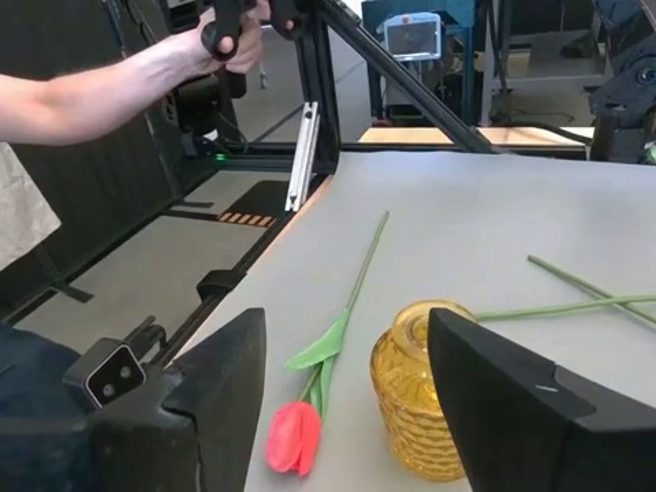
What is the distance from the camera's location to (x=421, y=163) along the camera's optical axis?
621mm

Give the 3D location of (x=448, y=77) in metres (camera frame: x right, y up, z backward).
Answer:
(0.764, 1.075, -2.847)

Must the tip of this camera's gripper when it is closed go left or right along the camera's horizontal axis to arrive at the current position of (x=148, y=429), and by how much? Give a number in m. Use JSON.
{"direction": "left", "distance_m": 0.023}

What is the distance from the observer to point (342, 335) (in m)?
0.366

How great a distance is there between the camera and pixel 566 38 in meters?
3.135

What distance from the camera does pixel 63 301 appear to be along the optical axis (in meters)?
1.875

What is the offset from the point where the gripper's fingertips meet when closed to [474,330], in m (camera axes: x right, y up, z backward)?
(0.025, 0.002, 0.017)

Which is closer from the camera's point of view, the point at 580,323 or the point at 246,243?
the point at 580,323

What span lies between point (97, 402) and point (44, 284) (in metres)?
1.952

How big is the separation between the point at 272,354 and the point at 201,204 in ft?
7.460

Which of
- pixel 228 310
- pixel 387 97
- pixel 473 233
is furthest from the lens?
pixel 387 97

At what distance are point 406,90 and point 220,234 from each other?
174.7 cm

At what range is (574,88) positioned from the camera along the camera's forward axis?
2499 millimetres

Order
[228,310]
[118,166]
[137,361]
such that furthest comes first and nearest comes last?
[118,166], [228,310], [137,361]

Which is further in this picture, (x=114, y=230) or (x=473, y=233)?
(x=114, y=230)

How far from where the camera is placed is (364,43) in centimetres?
53.2

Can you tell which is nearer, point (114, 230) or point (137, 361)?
point (137, 361)

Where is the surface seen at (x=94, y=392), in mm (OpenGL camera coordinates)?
(-166, -104, -304)

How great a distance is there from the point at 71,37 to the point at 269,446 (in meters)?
2.199

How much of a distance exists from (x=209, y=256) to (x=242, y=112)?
69.58 inches

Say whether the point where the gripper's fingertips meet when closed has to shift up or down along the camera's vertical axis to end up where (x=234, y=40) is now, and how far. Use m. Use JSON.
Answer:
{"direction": "up", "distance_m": 0.232}

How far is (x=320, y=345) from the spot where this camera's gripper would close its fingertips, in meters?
0.243

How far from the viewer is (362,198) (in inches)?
22.35

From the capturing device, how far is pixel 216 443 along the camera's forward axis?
0.213 feet

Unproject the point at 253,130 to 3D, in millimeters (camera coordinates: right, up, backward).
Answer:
(-568, 871, -3317)

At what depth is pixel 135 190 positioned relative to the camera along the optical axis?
2.334 metres

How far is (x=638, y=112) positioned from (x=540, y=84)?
7.908ft
